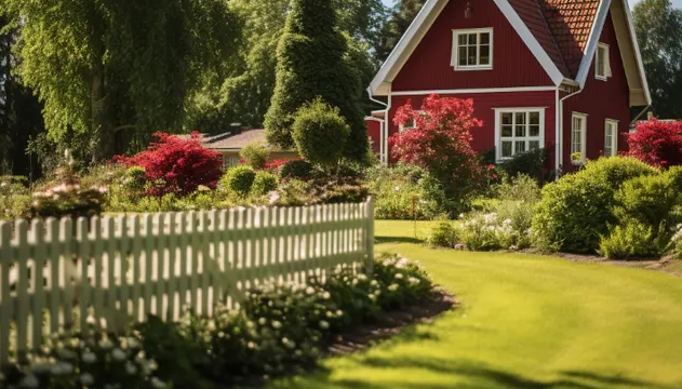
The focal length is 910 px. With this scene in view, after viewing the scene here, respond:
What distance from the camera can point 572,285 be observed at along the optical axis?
1141cm

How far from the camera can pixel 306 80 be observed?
118 feet

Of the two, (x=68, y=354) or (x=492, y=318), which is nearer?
(x=68, y=354)

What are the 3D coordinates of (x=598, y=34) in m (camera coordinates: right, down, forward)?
(8.29, -5.18, 29.24)

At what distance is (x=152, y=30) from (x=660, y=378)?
24809mm

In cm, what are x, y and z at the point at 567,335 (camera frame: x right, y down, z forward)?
(211, 131, 847)

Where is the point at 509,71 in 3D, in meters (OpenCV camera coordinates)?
(5.26, -3.83, 28.34)

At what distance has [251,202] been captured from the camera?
20674mm

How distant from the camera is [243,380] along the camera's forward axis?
6.79 metres

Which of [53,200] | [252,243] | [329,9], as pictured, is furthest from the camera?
[329,9]

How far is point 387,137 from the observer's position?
2760 cm

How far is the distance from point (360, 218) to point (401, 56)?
66.0 feet

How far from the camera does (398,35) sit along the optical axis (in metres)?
58.2

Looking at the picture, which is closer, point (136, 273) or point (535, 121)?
point (136, 273)

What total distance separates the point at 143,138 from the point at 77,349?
2550 centimetres

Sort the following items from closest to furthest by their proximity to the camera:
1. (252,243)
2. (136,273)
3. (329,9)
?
1. (136,273)
2. (252,243)
3. (329,9)

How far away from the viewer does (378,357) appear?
753 cm

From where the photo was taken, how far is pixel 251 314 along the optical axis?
25.4 feet

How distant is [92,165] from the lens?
31890mm

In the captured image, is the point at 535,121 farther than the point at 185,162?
Yes

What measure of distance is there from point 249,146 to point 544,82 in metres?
16.9

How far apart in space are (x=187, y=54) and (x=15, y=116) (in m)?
29.3

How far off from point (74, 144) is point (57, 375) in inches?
1266
